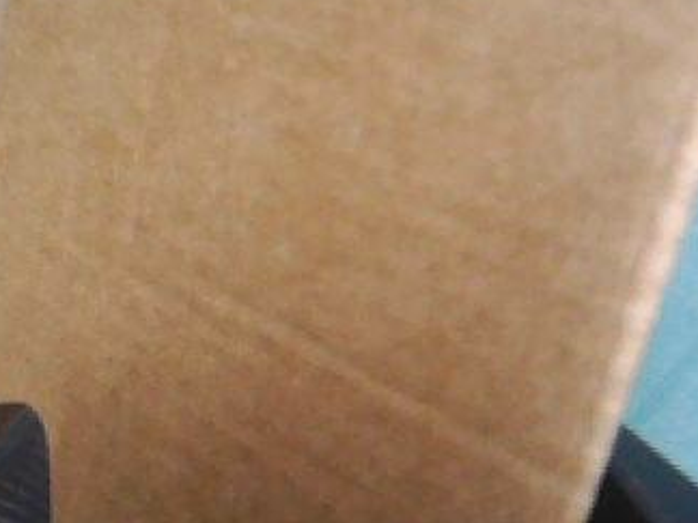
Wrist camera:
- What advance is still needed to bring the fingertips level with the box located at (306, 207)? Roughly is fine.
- approx. 10 millimetres
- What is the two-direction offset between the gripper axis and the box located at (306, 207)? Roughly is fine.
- right: 1 millimetre and up: 30 millimetres
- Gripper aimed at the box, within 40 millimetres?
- yes
